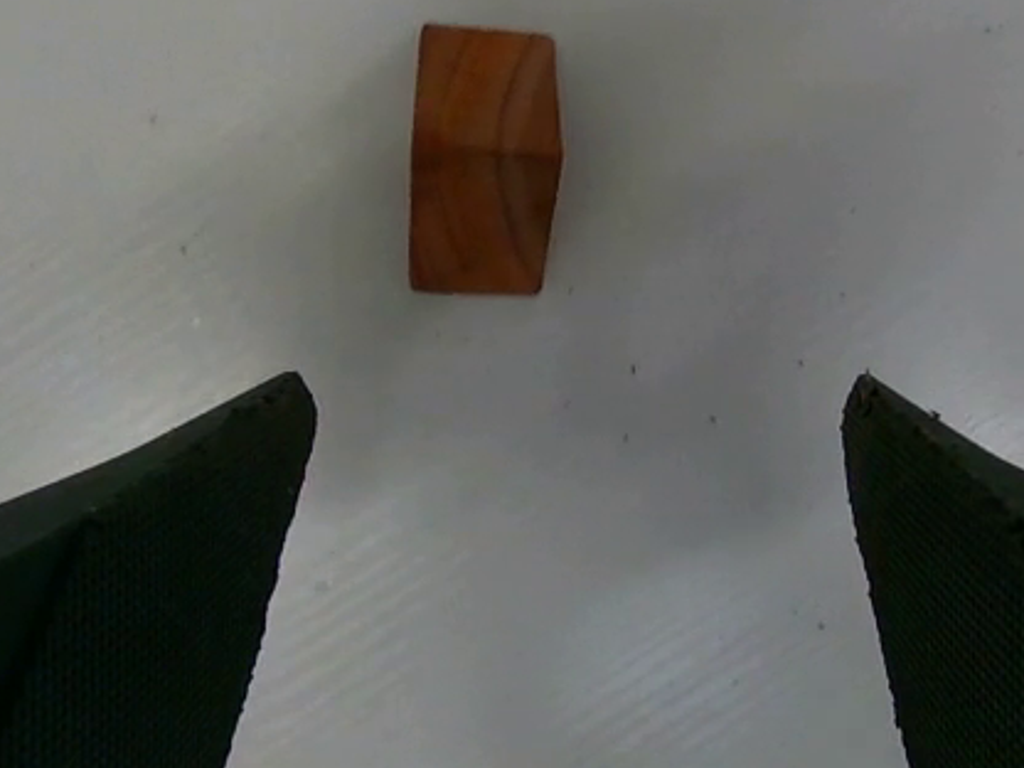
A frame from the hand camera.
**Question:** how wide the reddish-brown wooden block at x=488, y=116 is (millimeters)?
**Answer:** 29 mm

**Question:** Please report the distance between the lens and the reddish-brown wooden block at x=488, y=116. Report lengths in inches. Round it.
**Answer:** 8 in

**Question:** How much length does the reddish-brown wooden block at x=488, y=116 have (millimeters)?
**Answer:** 57 mm

